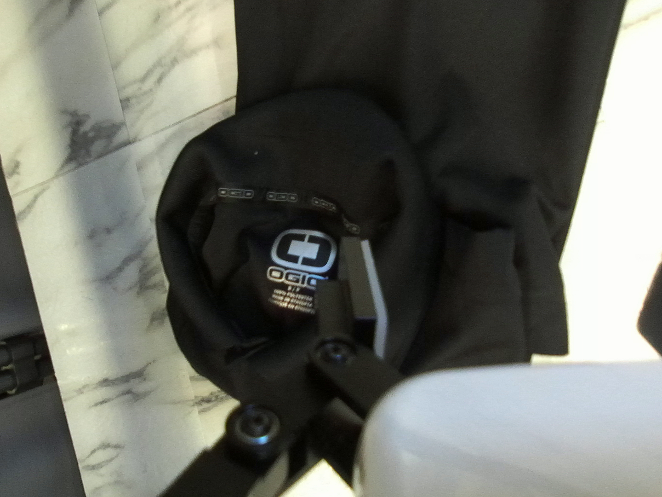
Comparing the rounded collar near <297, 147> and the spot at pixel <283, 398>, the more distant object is the rounded collar near <297, 147>.
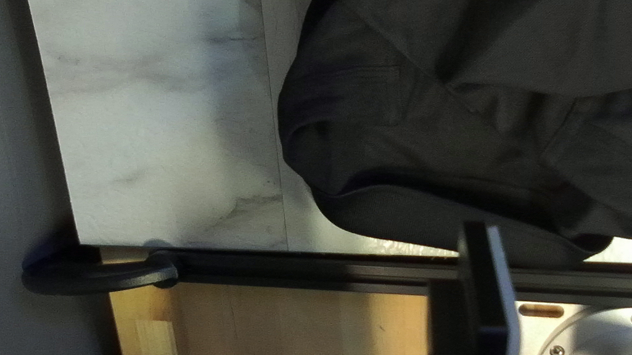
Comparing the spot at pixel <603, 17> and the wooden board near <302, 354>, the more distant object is the wooden board near <302, 354>.
